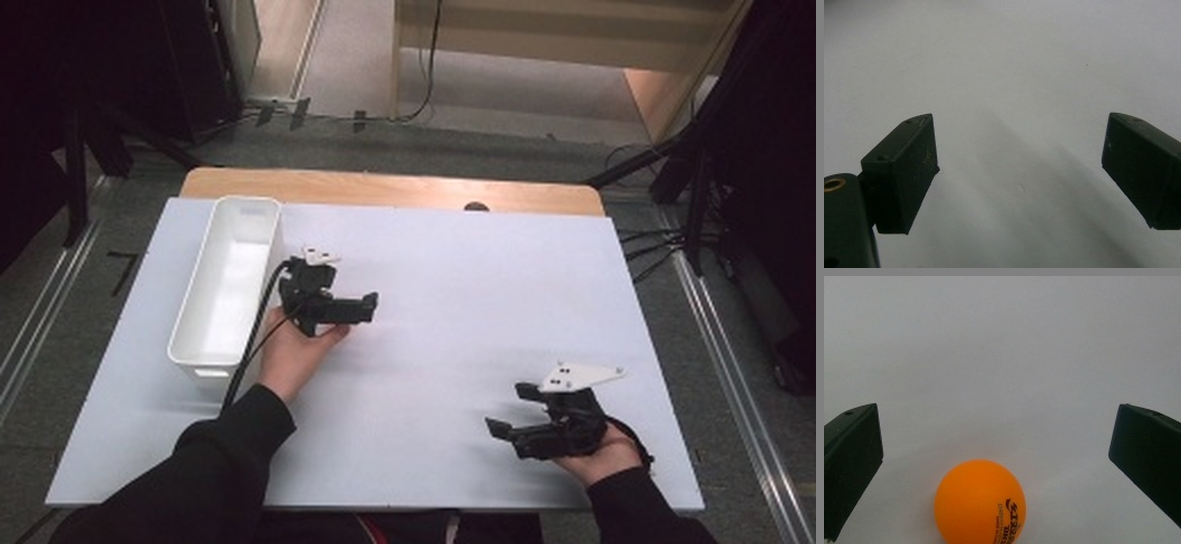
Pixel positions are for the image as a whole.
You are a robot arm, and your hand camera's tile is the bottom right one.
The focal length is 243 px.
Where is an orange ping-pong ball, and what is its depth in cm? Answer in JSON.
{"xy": [980, 503], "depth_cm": 9.1}
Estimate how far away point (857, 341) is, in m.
0.168
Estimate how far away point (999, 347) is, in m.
0.185
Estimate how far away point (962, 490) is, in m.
0.096
